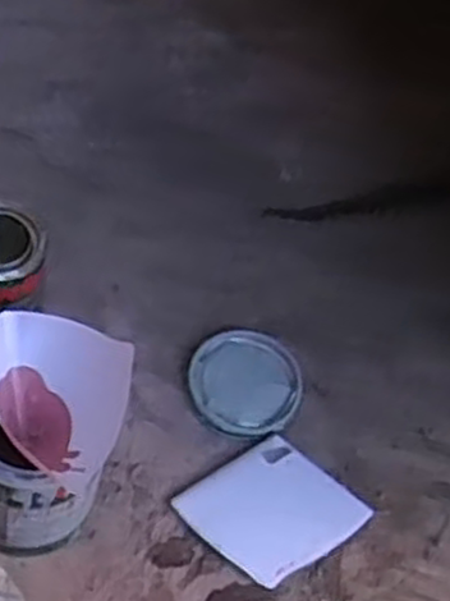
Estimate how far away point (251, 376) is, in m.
0.759
